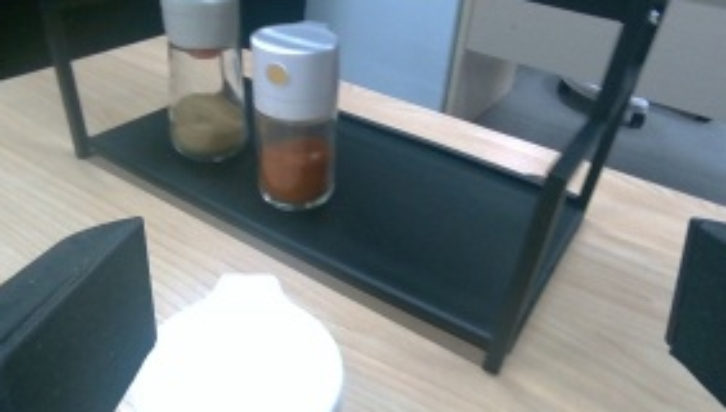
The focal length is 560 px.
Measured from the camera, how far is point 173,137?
0.482 metres

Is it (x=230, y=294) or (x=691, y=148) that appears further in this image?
(x=691, y=148)

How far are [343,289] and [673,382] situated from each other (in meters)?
0.204

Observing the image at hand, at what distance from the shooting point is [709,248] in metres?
0.085

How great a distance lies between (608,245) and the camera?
440 mm

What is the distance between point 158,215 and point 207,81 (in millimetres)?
112

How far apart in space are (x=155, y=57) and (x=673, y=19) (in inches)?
49.58

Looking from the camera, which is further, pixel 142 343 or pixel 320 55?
pixel 320 55

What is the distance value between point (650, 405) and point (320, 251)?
218mm

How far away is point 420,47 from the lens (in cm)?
186.8

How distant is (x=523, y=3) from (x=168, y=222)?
1483 mm

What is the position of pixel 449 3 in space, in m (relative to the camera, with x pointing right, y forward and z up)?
(0.269, 1.747, 0.633)

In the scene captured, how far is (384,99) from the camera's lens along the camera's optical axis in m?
0.666

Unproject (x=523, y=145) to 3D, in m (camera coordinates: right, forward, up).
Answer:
(0.167, 0.582, 0.063)

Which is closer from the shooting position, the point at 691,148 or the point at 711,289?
the point at 711,289

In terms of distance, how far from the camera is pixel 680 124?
220.5 centimetres

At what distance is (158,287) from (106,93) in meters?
0.351

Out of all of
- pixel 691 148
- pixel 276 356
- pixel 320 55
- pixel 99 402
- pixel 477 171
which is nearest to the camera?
pixel 99 402

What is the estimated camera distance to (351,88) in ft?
2.289

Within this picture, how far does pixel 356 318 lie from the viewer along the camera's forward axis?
1.148 ft

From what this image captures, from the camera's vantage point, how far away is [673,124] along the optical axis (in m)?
2.205

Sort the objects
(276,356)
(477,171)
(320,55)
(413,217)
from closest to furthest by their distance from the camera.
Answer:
(276,356)
(320,55)
(413,217)
(477,171)

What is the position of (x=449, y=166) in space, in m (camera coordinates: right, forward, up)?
(0.077, 0.503, 0.036)
